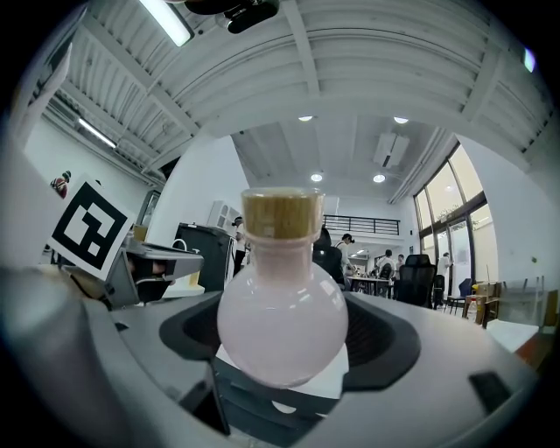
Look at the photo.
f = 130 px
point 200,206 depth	243 cm.
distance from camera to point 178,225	132 cm.
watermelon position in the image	Not visible.
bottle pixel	283,325
